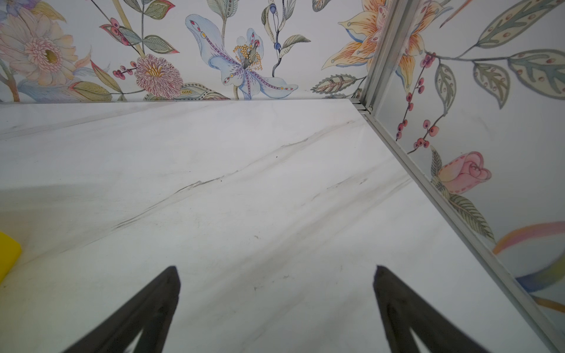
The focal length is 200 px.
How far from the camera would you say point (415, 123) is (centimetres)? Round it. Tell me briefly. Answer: I'd estimate 34 centimetres.
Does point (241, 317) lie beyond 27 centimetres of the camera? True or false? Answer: False
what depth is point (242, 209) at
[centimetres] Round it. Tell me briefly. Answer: Point (242, 209) sits about 23 centimetres away.
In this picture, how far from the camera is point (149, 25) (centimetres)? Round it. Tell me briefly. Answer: I'd estimate 34 centimetres.
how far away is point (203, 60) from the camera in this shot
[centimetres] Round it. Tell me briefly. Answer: Approximately 38 centimetres.
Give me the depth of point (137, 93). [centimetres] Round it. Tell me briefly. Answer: Roughly 41 centimetres.
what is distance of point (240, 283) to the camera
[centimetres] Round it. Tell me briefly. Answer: 17 centimetres, roughly.
